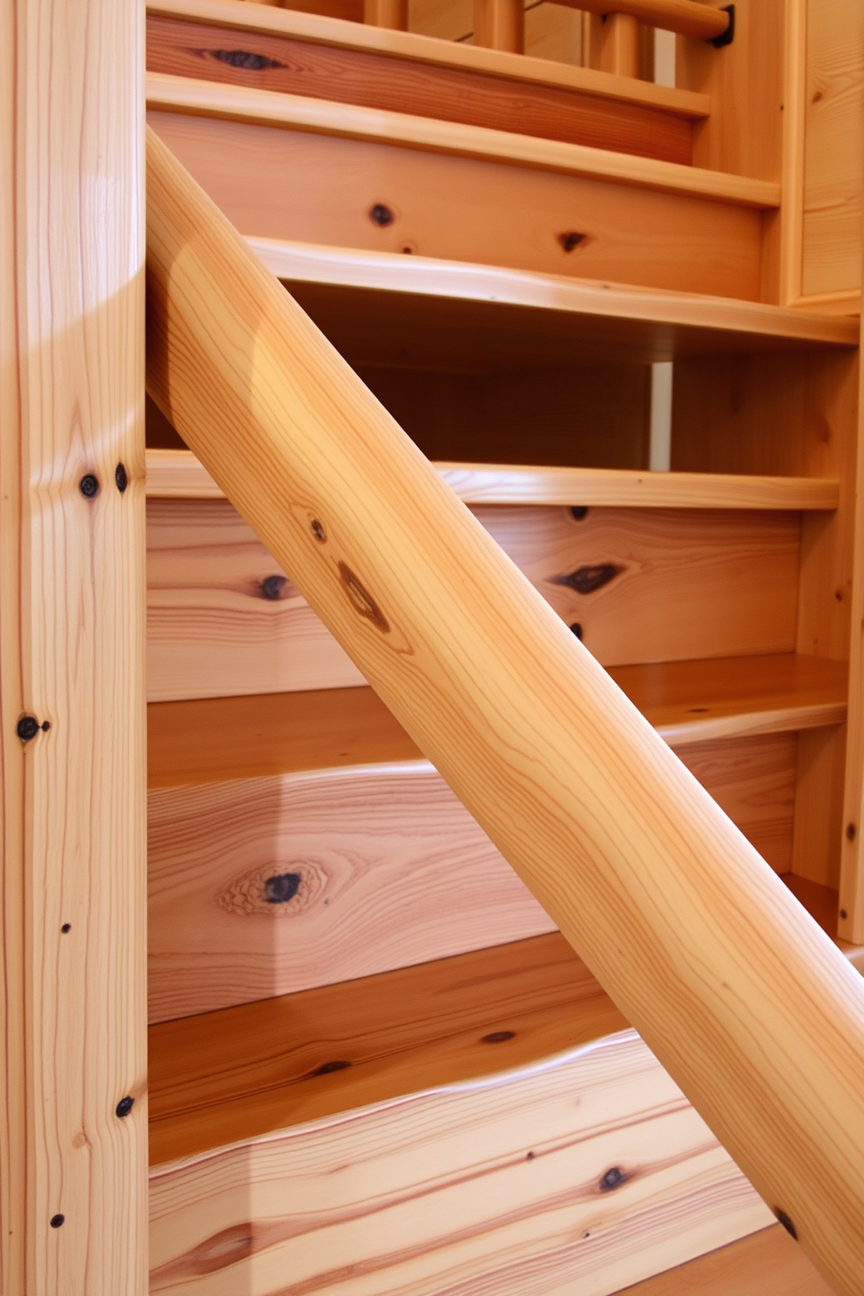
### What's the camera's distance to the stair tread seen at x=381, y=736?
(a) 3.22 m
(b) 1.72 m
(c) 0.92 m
b

